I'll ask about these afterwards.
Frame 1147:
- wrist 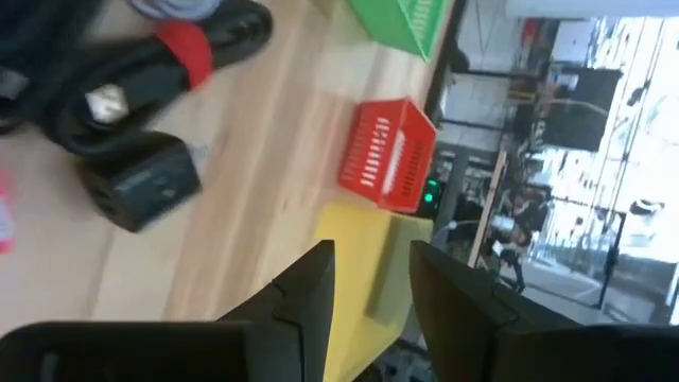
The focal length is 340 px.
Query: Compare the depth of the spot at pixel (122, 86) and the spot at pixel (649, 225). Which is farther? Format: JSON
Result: {"result": "spot at pixel (649, 225)"}
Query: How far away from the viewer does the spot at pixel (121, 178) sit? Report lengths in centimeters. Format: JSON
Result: {"result_cm": 13.8}
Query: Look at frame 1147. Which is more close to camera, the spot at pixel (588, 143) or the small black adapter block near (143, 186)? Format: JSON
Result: {"result": "small black adapter block near (143, 186)"}
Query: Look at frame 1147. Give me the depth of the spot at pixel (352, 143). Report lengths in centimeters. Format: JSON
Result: {"result_cm": 36.0}
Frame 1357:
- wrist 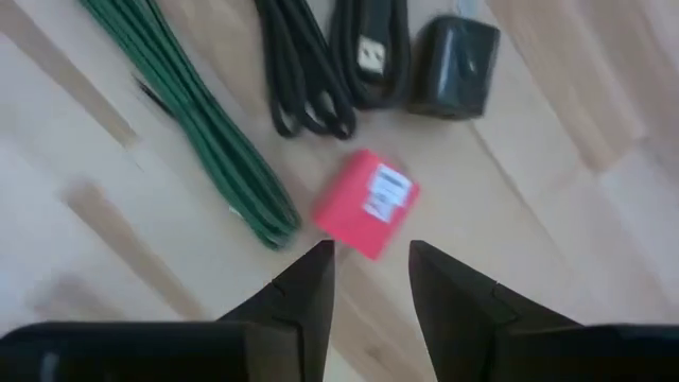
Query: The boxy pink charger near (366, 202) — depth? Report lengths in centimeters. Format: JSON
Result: {"result_cm": 14.1}
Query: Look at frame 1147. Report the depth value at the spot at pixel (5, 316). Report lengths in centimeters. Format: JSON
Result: {"result_cm": 14.2}
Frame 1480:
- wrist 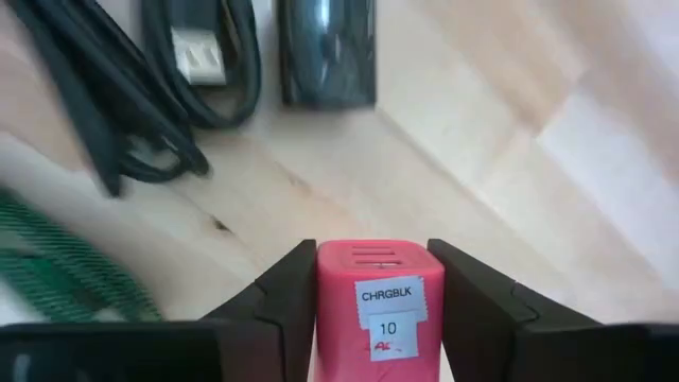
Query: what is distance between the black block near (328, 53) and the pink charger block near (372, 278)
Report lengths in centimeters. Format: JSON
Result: {"result_cm": 6.8}
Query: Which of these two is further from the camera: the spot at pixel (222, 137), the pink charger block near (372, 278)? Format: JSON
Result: {"result": "spot at pixel (222, 137)"}
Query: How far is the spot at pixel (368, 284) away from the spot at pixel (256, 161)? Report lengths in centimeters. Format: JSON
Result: {"result_cm": 7.7}
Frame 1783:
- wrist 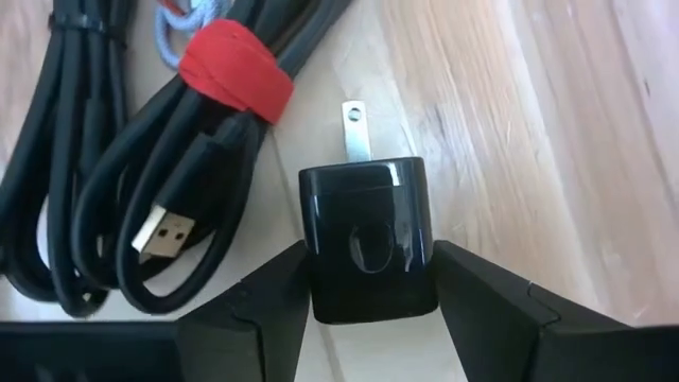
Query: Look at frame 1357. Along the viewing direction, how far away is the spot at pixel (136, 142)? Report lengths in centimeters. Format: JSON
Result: {"result_cm": 15.5}
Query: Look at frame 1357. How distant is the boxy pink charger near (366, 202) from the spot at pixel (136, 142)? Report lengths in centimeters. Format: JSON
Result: {"result_cm": 10.7}
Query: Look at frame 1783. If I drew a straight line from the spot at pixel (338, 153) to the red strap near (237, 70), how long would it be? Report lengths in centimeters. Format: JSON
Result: {"result_cm": 4.1}
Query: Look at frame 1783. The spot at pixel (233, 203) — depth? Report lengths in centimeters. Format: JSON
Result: {"result_cm": 9.7}
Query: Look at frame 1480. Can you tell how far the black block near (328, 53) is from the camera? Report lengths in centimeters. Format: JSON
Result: {"result_cm": 10.4}
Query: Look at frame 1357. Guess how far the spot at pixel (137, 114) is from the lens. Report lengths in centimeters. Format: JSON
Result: {"result_cm": 15.3}
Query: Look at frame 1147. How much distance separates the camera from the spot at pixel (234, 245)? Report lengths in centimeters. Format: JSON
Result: {"result_cm": 25.3}
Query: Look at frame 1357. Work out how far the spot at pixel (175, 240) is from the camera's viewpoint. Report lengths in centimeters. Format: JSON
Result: {"result_cm": 16.2}
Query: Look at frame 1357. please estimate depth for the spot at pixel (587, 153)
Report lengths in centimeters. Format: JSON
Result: {"result_cm": 19.9}
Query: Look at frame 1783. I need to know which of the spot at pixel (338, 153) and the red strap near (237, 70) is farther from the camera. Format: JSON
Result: {"result": "spot at pixel (338, 153)"}
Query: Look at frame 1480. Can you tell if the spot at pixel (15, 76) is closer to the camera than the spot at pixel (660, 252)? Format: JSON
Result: {"result": true}
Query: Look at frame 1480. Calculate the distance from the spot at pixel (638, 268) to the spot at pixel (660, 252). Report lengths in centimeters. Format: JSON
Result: {"result_cm": 1.9}
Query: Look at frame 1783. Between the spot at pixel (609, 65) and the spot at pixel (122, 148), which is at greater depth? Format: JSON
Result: {"result": "spot at pixel (609, 65)"}
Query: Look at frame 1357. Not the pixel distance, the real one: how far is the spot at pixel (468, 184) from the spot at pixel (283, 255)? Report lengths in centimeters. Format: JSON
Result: {"result_cm": 10.5}
